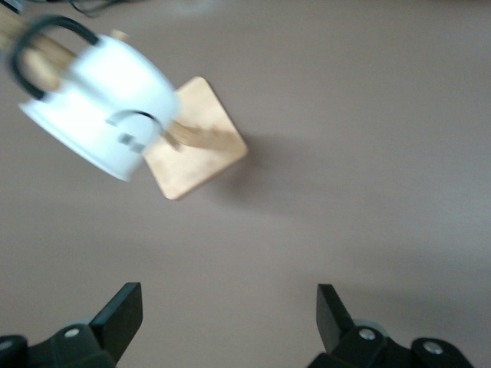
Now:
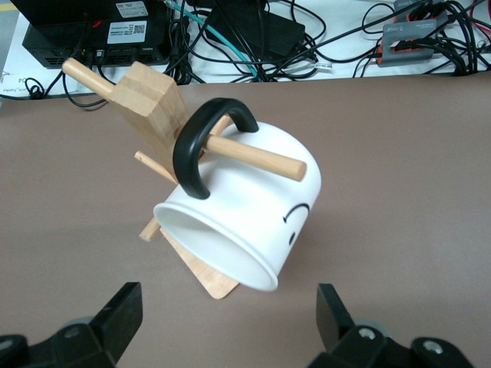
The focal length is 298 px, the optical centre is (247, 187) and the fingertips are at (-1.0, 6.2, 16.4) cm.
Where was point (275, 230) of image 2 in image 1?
[108, 134]
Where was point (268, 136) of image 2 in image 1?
[110, 50]
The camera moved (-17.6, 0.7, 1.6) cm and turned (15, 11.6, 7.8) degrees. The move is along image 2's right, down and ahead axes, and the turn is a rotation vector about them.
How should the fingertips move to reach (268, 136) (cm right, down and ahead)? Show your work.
Match in image 1: (110, 50)
Lens distortion: small
With the camera's turn undone = (110, 50) rotated by (-15, -11.6, -7.8) degrees = (29, 149)
Disparity in x = 29 − 268 = -239 px
Pixels from centre = 29 − 247 = -218 px
Depth = (focal length × move right − pixels from centre × move ahead) ÷ disparity = (298 × (-17.6) − (-218) × 1.6) ÷ (-239) = (-5244.8 − (-348.8)) ÷ (-239) = -4896 ÷ (-239) = 20.5 cm
Right of the camera = (x − centre x) × depth ÷ focal length = (268 − 247) × 20.5 ÷ 298 = 1.4 cm
Down from the camera = (y − centre y) × depth ÷ focal length = (136 − 187) × 20.5 ÷ 298 = -3.5 cm
From the fingertips = (right, down, depth) − fingertips = (1.4, -3.5, 20.5) − (-1.0, 6.2, 16.4) = (2.4, -9.7, 4.1) cm
Between the fingers? no
